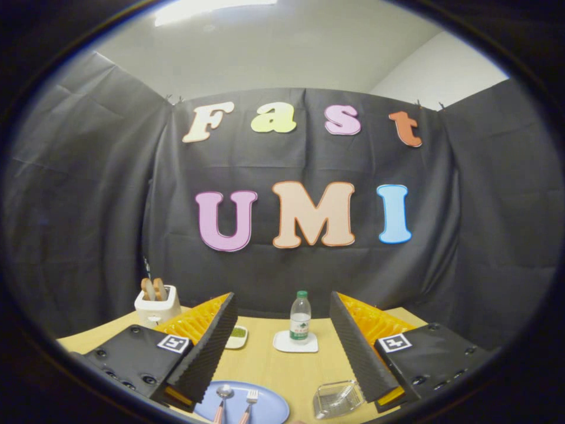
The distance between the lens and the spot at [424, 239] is 0.675 metres.
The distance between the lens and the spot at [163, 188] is 0.788 metres.
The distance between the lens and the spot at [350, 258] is 0.718 metres.
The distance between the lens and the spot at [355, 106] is 0.779 metres.
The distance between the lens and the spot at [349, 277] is 0.710 metres.
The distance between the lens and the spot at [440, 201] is 0.671 metres.
